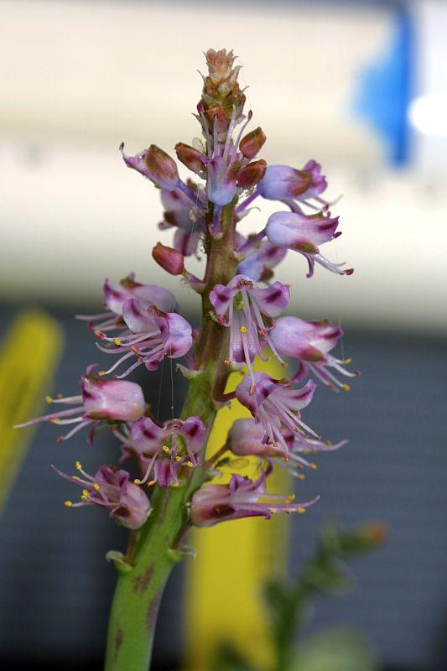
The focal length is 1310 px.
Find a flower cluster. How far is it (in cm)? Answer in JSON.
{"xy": [220, 331], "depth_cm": 17.4}
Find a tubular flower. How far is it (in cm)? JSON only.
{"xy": [96, 404], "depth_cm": 17.5}
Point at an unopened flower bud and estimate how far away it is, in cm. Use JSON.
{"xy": [161, 168], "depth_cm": 17.6}
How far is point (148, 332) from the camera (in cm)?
17.8
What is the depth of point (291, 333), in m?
0.18
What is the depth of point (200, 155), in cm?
17.2
